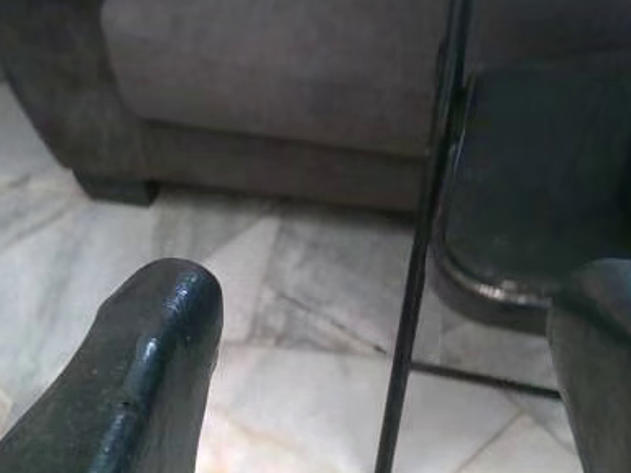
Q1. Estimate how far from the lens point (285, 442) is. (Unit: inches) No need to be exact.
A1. The depth is 33 in.

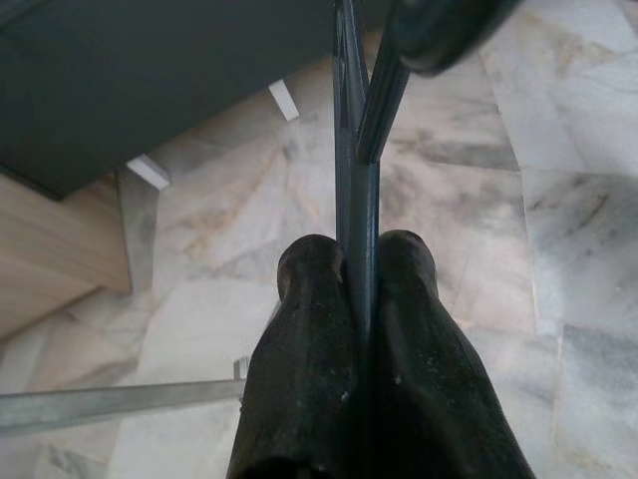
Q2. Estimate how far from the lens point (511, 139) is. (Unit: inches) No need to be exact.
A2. The depth is 34 in.

